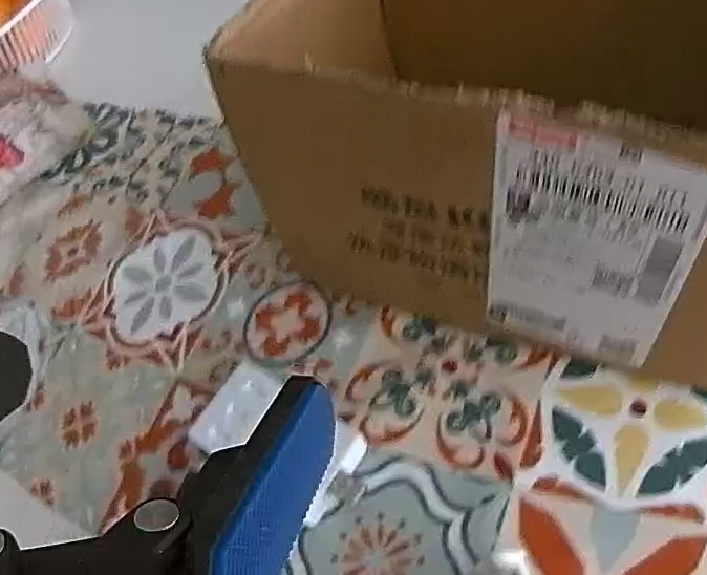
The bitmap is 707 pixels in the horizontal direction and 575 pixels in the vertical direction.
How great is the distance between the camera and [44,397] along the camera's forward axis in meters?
0.36

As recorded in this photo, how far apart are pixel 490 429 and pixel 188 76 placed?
0.41m

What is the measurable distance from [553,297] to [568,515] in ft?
0.31

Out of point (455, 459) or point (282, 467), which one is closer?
point (282, 467)

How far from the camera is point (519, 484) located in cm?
26.8

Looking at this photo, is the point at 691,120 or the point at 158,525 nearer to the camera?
the point at 158,525

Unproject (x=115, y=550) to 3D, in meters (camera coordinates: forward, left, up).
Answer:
(0.081, 0.035, -0.036)

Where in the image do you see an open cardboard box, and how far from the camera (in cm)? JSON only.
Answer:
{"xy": [534, 166], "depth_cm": 20.2}

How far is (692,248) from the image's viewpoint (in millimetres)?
195

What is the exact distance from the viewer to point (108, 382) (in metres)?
0.36

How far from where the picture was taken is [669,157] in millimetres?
171

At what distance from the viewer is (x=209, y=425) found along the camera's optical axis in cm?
30.5

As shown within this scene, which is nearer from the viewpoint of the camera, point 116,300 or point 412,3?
point 412,3

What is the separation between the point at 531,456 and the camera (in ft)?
0.90

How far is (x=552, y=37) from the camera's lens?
0.32 metres

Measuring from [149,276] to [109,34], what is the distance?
377 mm

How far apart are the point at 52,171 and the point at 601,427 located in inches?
17.92

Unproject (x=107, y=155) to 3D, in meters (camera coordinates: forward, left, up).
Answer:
(0.490, 0.203, 0.098)
